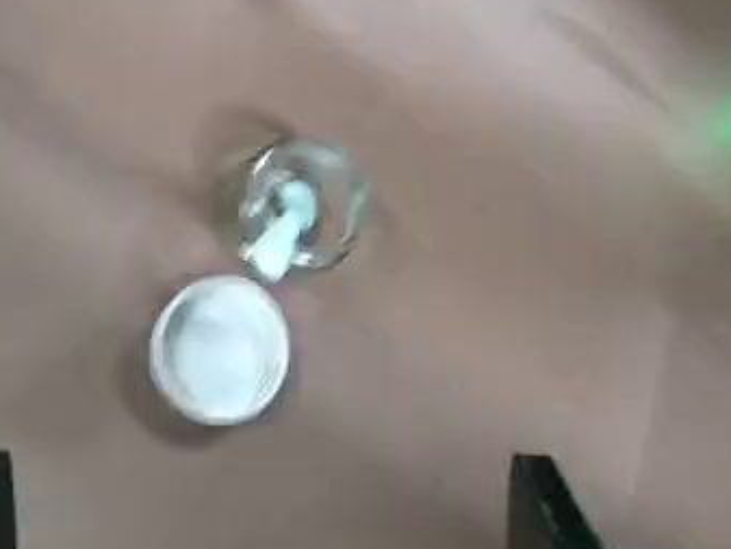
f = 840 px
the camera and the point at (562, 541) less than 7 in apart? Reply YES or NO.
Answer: YES
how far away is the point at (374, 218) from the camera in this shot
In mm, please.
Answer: The camera is 603 mm from the point at (374, 218).
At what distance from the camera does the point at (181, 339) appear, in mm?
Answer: Close to 505 mm.
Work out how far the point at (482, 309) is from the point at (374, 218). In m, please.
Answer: 0.112 m or so.
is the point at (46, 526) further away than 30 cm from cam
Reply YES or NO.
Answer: YES
